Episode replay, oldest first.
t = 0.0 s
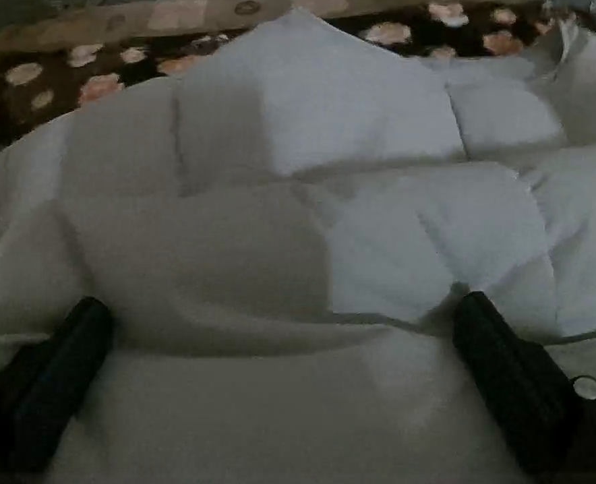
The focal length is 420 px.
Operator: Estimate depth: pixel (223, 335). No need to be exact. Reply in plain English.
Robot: From where the picture was taken, pixel (223, 335) is about 11cm away.
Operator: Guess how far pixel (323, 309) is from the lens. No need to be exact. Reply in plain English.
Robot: In this image, the depth of pixel (323, 309) is roughly 11cm.
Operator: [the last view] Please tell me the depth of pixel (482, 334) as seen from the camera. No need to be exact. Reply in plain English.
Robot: From where the picture was taken, pixel (482, 334) is about 10cm away.
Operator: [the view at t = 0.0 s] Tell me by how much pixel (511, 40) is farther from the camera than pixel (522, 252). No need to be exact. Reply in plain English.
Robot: Behind pixel (522, 252), at a greater camera distance, sits pixel (511, 40), by 16cm.
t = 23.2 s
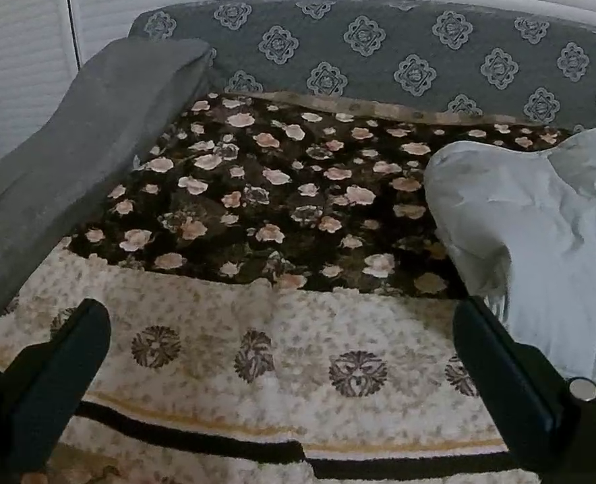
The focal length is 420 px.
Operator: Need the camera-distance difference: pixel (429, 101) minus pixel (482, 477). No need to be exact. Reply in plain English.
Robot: Measured from the camera, pixel (429, 101) sits behind pixel (482, 477) by 56cm.
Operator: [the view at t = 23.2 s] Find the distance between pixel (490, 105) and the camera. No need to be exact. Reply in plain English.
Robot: Pixel (490, 105) has a depth from the camera of 78cm.
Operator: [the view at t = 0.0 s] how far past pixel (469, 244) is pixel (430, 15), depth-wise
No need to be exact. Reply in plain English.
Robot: Compared with pixel (469, 244), pixel (430, 15) is farther from the lens by 19cm.
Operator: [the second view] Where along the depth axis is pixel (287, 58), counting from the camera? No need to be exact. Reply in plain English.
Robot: Pixel (287, 58) is at a depth of 81cm.
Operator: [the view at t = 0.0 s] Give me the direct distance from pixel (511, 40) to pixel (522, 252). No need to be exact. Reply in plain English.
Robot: The distance separating pixel (511, 40) and pixel (522, 252) is roughly 26cm.
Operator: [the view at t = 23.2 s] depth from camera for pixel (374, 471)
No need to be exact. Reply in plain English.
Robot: The z-distance from the camera to pixel (374, 471) is 26cm.
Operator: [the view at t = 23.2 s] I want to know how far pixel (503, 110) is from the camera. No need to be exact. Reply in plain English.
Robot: The camera is separated from pixel (503, 110) by 78cm.
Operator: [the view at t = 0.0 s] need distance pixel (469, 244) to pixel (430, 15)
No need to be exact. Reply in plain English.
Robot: distance from pixel (469, 244) to pixel (430, 15) is roughly 28cm
